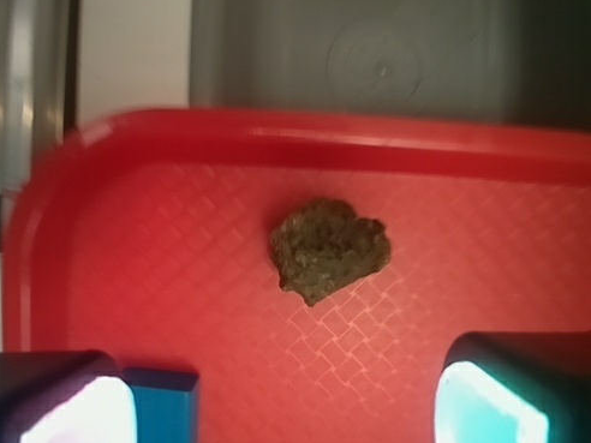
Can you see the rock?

yes

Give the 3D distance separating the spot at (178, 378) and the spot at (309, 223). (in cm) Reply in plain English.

The real-world distance between the spot at (178, 378) and the spot at (309, 223) is approximately 8.2 centimeters.

